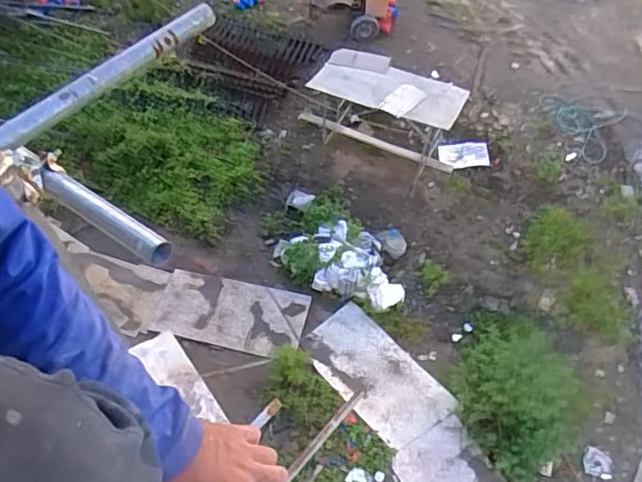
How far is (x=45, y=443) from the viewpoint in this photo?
8.16 inches

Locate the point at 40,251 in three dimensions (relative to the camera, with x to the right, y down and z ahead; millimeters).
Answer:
(-212, 8, 431)

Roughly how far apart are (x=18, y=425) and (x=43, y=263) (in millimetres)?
252

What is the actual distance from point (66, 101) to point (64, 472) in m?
0.978

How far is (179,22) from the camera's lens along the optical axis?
120.0 cm

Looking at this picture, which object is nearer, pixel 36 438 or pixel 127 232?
pixel 36 438

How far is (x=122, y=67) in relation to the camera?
111.4 cm

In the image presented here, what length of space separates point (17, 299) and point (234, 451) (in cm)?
24.5

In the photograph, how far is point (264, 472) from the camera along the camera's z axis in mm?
548

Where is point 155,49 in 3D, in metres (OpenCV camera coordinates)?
(-0.337, -0.390, 1.161)

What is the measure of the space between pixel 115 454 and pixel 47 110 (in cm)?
95.3

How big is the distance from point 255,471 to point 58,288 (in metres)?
0.250

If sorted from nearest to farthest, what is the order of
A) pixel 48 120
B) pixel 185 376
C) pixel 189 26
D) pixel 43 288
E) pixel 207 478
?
1. pixel 43 288
2. pixel 207 478
3. pixel 185 376
4. pixel 48 120
5. pixel 189 26

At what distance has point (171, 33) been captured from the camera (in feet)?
3.866

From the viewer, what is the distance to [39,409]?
0.711 ft

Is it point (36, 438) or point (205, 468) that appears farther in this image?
point (205, 468)

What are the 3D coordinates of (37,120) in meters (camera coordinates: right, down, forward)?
(-0.507, -0.215, 1.022)

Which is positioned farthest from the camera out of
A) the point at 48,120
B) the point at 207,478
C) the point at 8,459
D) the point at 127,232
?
the point at 48,120

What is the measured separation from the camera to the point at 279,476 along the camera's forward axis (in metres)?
0.557

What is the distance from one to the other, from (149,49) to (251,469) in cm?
90.8

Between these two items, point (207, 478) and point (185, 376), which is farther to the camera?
point (185, 376)

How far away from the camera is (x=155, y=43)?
3.778ft

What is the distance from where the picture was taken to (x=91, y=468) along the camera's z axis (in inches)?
8.60
